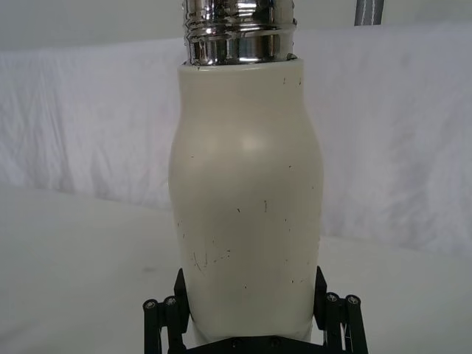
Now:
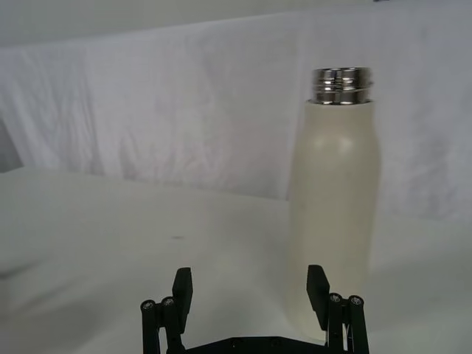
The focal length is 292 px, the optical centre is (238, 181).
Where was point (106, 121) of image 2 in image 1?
[77, 135]
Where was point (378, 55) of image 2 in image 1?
[359, 79]
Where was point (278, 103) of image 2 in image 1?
hidden
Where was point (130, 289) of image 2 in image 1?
[87, 334]
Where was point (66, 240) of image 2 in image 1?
[21, 272]
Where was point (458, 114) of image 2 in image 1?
[437, 141]
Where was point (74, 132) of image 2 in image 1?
[42, 145]
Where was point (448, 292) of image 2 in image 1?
[432, 335]
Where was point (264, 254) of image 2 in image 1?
hidden
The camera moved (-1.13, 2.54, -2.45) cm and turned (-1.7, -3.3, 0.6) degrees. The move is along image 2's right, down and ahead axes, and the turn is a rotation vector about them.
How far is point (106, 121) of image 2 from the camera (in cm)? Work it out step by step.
Same point in image 1: (77, 135)
Lens distortion: small
Corrected for the turn = (77, 135) rotated by (1.7, 3.3, -0.6) degrees = (97, 129)
Parallax in x = 97 - 106 = -9 px, too small to triangulate
Estimated depth: about 70.1 cm
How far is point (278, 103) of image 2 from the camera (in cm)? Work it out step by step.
Same point in image 1: hidden, so can't triangulate
Estimated depth: about 51.7 cm
